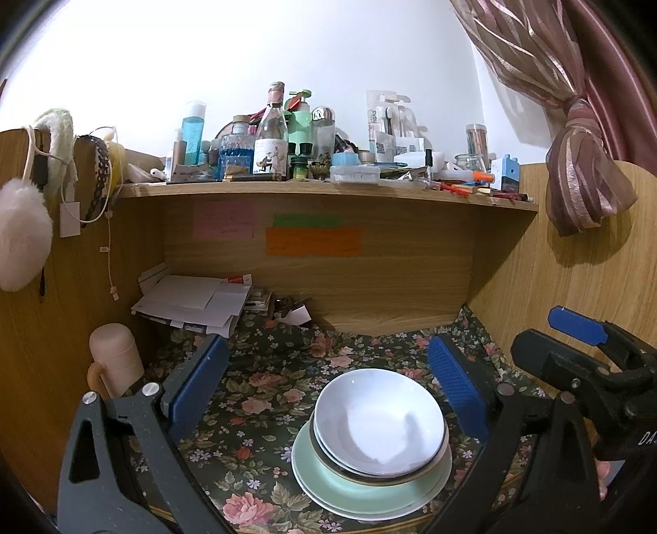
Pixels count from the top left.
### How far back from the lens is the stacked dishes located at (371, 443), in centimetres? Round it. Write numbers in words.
Twenty-four centimetres.

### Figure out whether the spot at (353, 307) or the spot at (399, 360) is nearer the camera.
The spot at (399, 360).

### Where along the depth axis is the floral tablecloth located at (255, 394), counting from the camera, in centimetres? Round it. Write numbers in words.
Thirty-eight centimetres.

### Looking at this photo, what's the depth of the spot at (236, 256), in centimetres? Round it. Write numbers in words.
Fifty-four centimetres.

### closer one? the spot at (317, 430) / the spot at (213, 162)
The spot at (317, 430).

